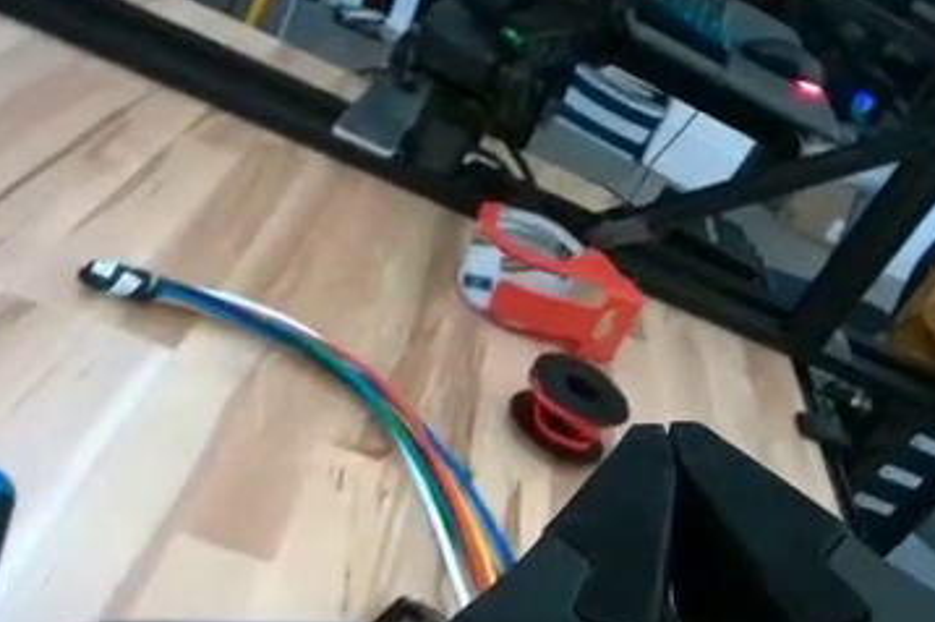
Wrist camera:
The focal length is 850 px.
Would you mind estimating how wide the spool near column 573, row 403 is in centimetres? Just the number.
5.4
